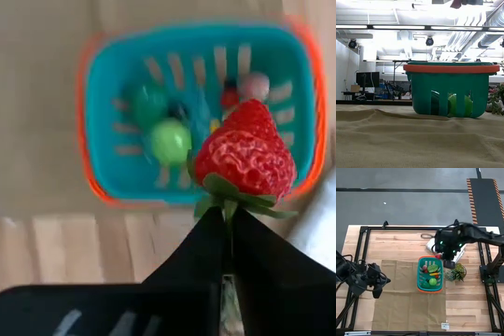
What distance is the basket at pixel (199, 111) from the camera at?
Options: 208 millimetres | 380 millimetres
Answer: 380 millimetres
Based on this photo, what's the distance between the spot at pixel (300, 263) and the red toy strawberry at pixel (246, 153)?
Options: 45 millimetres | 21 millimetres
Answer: 45 millimetres
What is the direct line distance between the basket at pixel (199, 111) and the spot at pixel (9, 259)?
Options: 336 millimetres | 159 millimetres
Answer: 336 millimetres
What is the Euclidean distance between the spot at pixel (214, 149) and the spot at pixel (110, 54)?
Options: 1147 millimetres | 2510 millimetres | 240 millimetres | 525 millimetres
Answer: 240 millimetres
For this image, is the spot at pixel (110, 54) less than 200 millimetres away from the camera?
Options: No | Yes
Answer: No
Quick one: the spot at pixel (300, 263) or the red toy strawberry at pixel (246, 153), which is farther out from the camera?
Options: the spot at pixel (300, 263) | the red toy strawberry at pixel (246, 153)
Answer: the red toy strawberry at pixel (246, 153)
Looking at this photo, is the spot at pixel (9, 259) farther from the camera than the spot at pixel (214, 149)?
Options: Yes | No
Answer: Yes
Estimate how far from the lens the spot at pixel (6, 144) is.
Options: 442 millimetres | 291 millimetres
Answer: 442 millimetres
